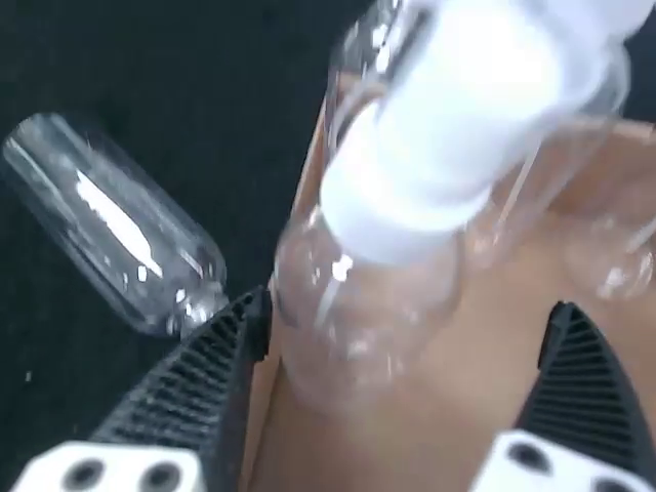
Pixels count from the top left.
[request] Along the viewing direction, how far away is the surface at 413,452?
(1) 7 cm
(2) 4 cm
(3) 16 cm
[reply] (3) 16 cm
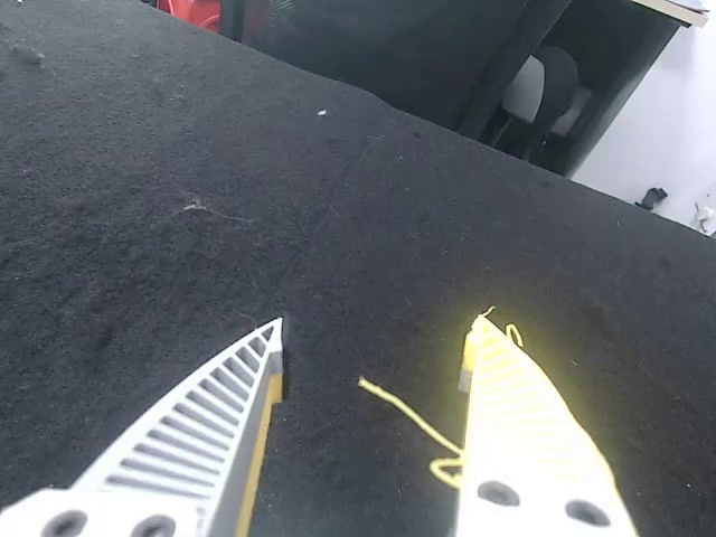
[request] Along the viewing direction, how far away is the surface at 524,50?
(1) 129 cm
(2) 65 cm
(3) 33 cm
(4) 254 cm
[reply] (2) 65 cm
